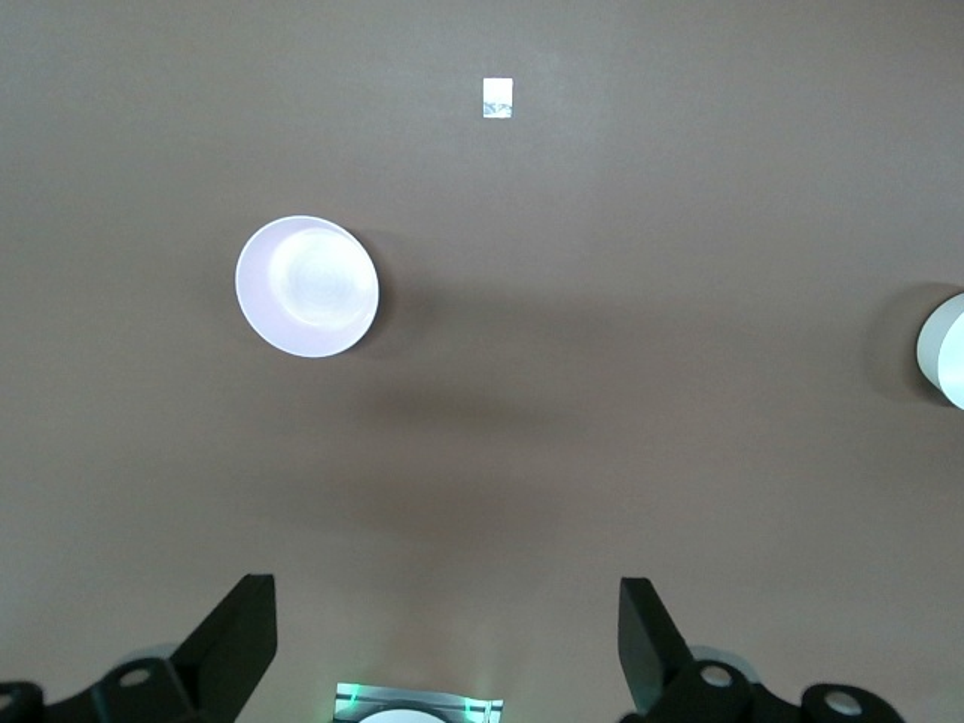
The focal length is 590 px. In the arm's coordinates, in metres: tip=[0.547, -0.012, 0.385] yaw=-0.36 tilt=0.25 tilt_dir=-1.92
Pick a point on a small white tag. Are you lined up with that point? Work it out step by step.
Small white tag: pixel (499, 100)
Where the gripper would land: (472, 292)
Gap right in the image ≈ 0.026 m
Gap up in the image ≈ 0.161 m
Image right, in the arm's axes = (cos(yaw), sin(yaw)) = (cos(-0.36), sin(-0.36)) = (0.936, -0.352)
Image up, in the arm's axes = (-sin(yaw), cos(yaw)) = (0.352, 0.936)
Move = gap right × image right + gap up × image up = 0.026 × (0.936, -0.352) + 0.161 × (0.352, 0.936) = (0.081, 0.142) m
Goal = tip + move = (0.547, -0.012) + (0.081, 0.142) = (0.628, 0.130) m
Length of the move = √(0.081² + 0.142²) = 0.163 m
Lined up (within 0.02 m)? 0.163 ≥ 0.02, so no
